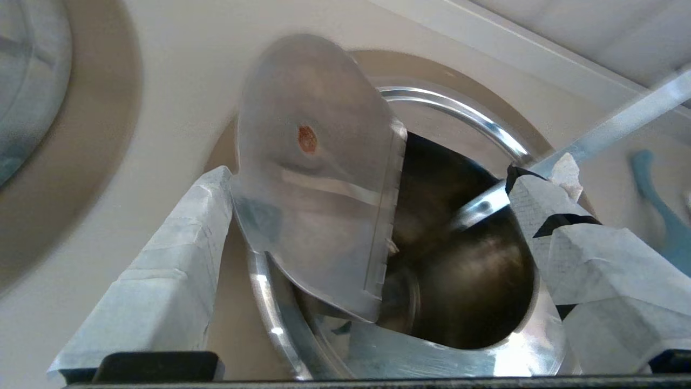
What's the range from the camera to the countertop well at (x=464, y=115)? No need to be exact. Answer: about 26 cm
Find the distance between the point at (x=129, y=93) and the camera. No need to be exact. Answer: about 19 cm
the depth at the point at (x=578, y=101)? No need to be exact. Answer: about 34 cm
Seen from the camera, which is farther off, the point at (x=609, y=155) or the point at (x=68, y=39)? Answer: the point at (x=609, y=155)
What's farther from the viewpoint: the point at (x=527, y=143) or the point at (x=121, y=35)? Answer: the point at (x=527, y=143)
